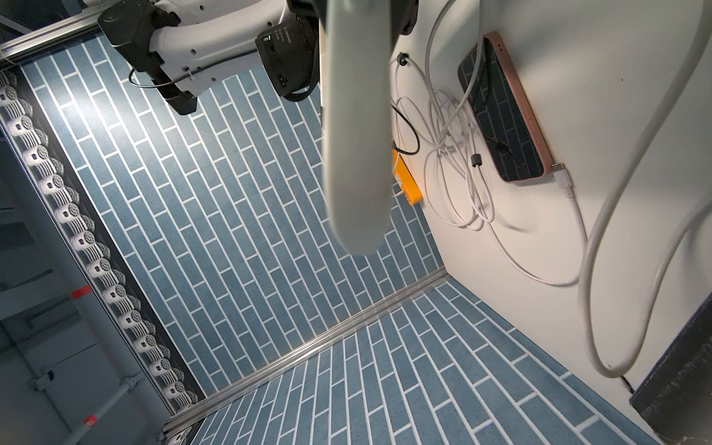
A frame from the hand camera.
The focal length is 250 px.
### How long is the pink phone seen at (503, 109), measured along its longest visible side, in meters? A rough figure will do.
~0.13 m.

